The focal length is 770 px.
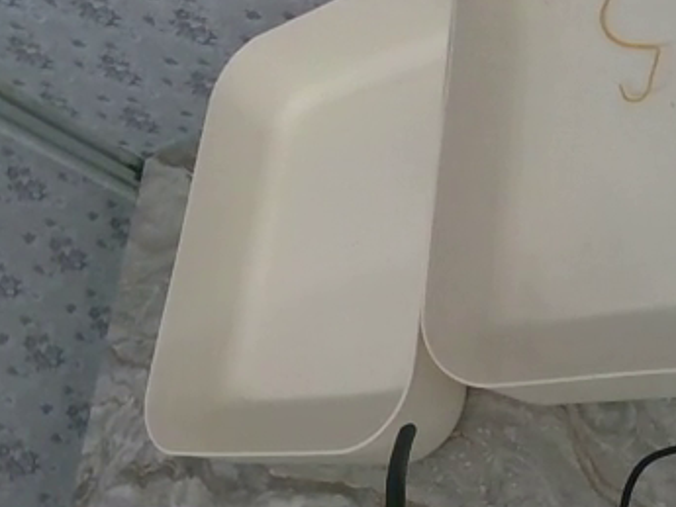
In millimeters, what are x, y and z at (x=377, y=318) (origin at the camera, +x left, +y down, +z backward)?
(-29, 48, -565)

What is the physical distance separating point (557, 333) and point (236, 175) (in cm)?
34.1

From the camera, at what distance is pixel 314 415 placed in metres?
0.563

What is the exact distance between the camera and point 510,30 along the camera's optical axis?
1.863 ft

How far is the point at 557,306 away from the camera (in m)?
0.467

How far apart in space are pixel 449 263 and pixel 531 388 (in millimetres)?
103

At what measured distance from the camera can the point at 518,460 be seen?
446 millimetres

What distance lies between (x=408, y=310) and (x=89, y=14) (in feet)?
1.369

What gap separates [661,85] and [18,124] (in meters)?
0.667

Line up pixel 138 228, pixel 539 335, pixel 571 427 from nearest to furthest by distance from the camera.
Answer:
1. pixel 571 427
2. pixel 539 335
3. pixel 138 228

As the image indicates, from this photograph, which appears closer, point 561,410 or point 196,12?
point 561,410

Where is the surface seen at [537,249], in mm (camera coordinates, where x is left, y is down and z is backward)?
(-130, -2, -493)

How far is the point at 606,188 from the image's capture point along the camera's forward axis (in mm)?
476

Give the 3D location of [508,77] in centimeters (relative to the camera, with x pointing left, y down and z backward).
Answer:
(-12.2, -12.5, -55.3)

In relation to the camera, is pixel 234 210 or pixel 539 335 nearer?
pixel 539 335

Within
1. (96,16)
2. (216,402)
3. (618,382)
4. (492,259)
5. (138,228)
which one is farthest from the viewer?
(138,228)

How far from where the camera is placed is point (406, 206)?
0.589 metres

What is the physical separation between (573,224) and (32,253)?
0.604 metres

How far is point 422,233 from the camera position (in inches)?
22.29

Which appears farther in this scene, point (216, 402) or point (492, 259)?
point (216, 402)

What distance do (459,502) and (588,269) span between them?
16.5cm

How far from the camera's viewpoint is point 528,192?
51.6 cm

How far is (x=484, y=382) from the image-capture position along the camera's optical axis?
1.337 feet
